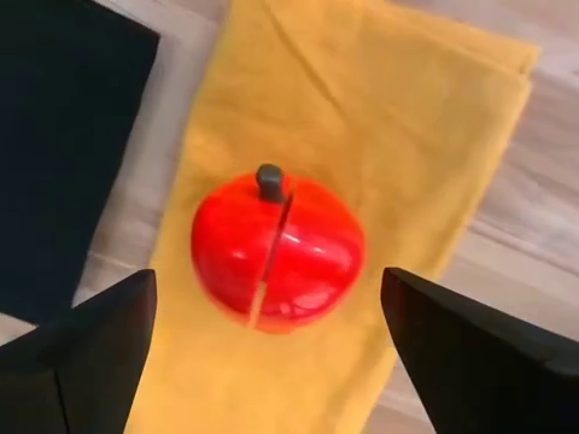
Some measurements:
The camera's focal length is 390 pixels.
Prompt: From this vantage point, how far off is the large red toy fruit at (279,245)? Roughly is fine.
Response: Roughly 118 millimeters.

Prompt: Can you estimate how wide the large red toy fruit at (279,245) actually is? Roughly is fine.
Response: Roughly 54 millimeters.

